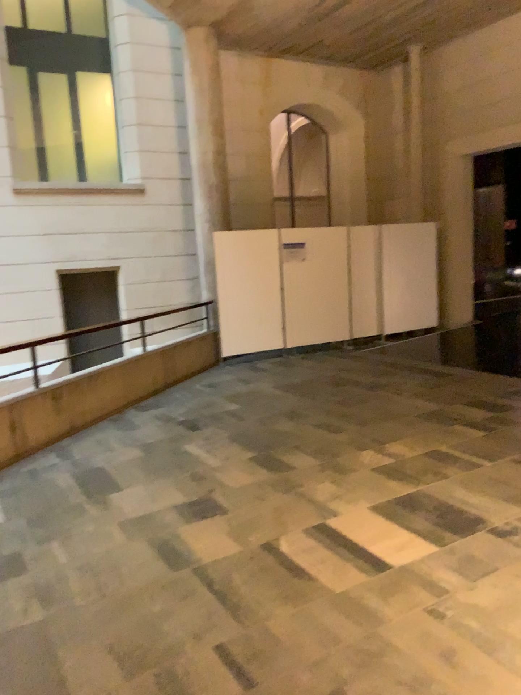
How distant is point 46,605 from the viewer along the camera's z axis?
2699mm

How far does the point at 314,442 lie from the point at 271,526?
1464mm

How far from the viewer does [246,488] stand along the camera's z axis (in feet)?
12.8

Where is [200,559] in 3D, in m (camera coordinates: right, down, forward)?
(-0.32, 1.12, 3.01)

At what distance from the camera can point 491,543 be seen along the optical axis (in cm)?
302

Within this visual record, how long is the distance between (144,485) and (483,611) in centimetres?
237

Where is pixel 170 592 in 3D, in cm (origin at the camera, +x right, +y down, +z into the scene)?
(-43, 117, 273)

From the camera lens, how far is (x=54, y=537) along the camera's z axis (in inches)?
132

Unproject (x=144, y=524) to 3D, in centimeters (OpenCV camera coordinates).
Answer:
(-71, 107, 345)

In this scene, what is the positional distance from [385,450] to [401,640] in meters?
2.17

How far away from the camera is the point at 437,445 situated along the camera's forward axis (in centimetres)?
444

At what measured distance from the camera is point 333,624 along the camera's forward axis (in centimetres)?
243

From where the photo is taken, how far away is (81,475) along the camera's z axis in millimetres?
4305

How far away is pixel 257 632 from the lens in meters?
2.40

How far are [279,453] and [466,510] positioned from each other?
157 centimetres

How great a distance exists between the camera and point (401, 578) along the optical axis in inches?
108
